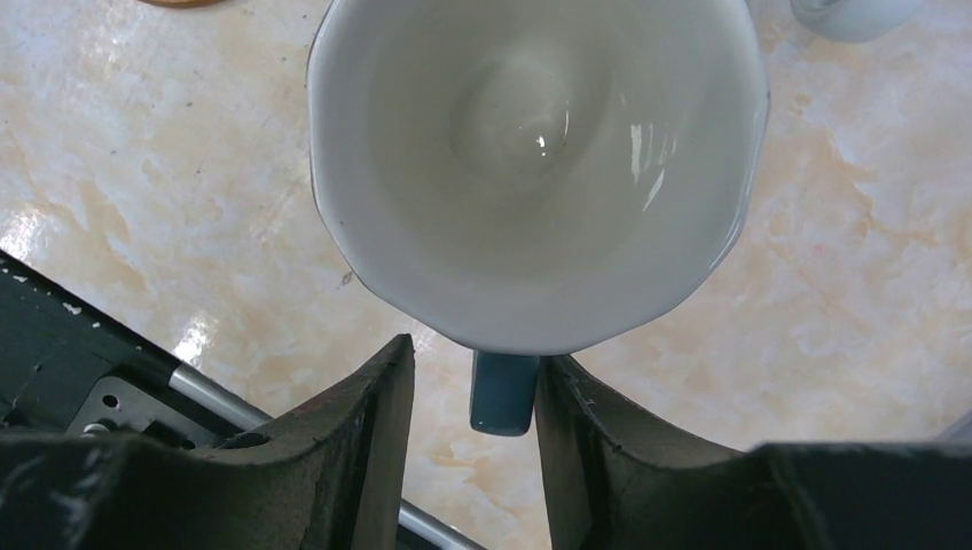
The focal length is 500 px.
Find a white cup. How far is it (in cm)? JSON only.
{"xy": [569, 241], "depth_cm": 10.3}
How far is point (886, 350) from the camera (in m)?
0.23
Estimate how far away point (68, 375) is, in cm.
23.2
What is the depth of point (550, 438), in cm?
11.1
